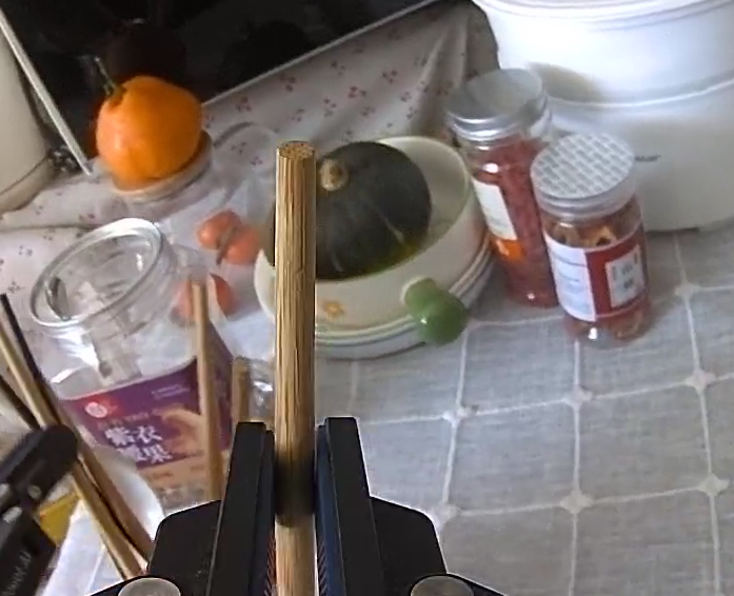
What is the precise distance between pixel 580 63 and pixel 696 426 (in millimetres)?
218

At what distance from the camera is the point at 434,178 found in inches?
20.82

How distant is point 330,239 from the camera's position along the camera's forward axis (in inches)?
19.25

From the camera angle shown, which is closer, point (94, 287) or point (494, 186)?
point (94, 287)

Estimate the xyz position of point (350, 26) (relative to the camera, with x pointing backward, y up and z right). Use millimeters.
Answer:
(-654, 238, -13)

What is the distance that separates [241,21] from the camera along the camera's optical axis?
62.2 cm

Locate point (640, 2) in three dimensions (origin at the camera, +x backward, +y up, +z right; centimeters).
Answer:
(-38.7, 15.9, 15.5)

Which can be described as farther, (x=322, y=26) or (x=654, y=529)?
(x=322, y=26)

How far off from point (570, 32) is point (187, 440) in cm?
32.3

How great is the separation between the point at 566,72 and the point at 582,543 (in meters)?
0.270

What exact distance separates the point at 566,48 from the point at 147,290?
0.902 feet

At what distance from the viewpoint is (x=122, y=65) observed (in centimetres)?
60.8

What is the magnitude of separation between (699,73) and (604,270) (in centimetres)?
13.1

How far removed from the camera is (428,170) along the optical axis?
53.7 centimetres

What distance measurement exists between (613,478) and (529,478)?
47 millimetres

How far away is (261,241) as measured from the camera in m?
0.637

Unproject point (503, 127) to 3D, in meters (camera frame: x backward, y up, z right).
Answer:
(-0.422, 0.094, 0.078)

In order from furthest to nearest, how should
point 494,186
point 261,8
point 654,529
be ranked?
1. point 261,8
2. point 494,186
3. point 654,529

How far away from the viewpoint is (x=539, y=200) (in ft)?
1.352

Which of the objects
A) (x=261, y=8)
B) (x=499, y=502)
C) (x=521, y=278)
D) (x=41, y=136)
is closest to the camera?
(x=499, y=502)

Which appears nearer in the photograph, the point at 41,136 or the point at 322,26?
the point at 322,26

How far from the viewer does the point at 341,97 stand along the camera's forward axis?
72.0 centimetres

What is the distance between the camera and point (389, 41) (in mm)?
703
